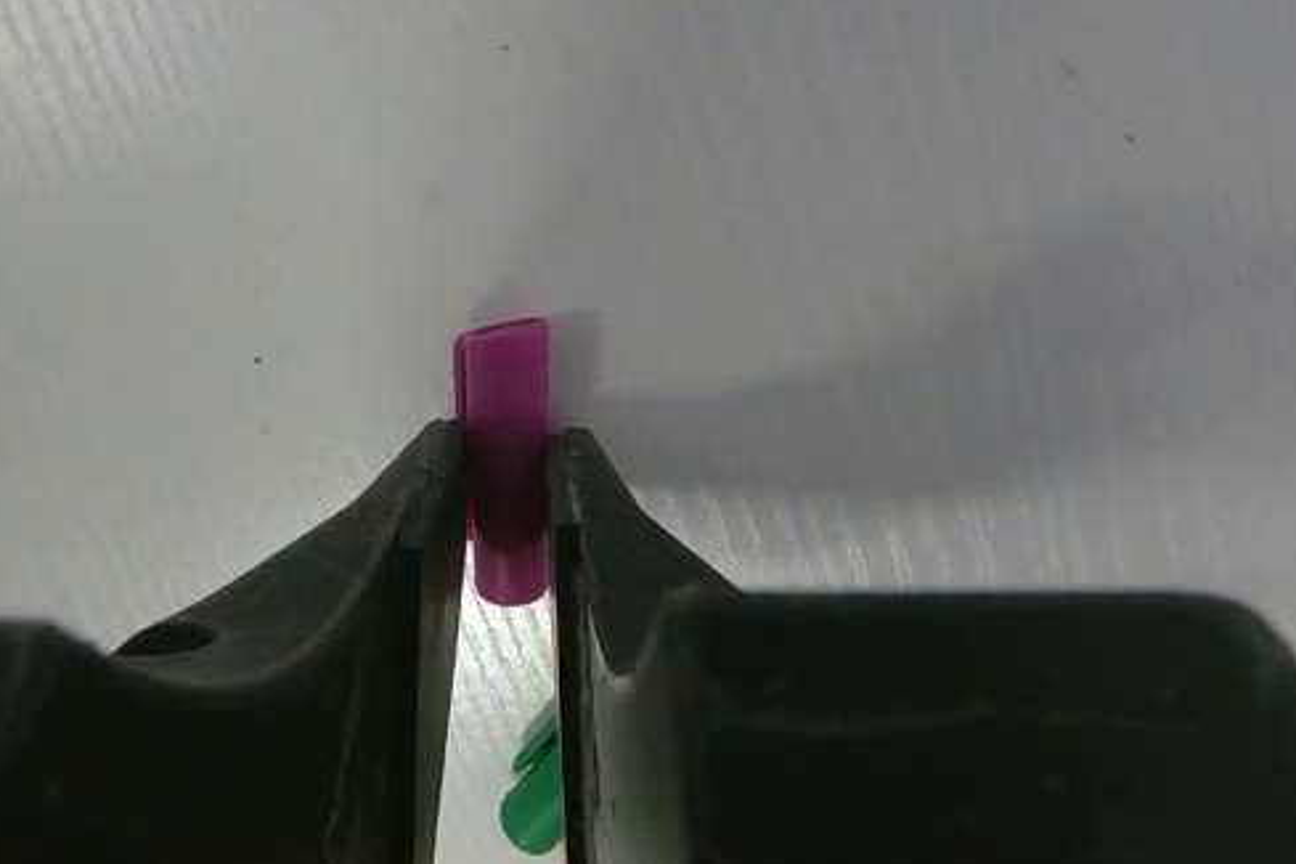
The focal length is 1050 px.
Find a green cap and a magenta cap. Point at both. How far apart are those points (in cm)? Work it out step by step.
Green cap: pixel (531, 796), depth ≈ 16.1 cm
Magenta cap: pixel (504, 390), depth ≈ 14.3 cm
Difference in the image plane ≈ 6.4 cm
Depth difference = 16.1 − 14.3 = 1.8 cm
Total distance = √(difference in the image plane² + depth difference²) = √(6.4² + 1.8²) = 6.6 cm
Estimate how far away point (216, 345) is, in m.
0.15
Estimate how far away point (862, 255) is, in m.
0.14
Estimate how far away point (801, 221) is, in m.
0.14
